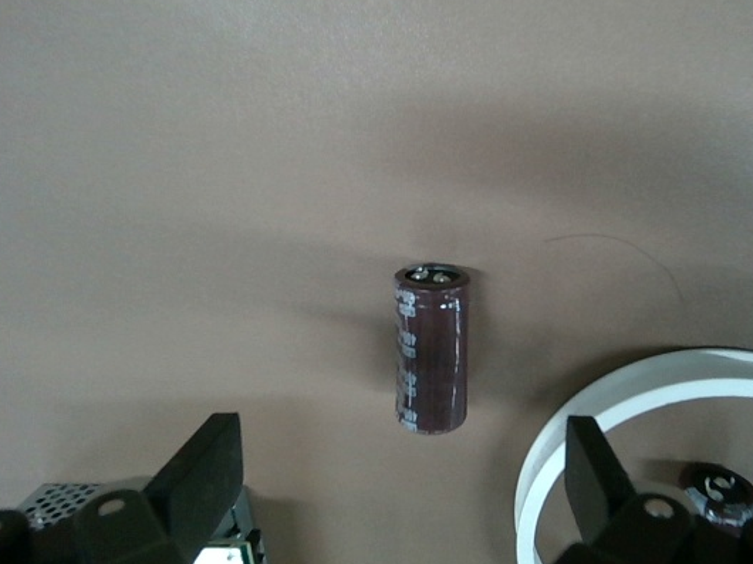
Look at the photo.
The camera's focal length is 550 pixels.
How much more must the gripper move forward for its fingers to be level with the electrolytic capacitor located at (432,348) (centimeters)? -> 4.3
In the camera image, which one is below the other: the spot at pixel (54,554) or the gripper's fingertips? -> the spot at pixel (54,554)
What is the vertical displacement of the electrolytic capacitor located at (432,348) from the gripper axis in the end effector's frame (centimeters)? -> up 1.7
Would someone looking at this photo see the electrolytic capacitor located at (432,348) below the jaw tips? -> no
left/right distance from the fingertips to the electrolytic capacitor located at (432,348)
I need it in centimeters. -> right 0.8
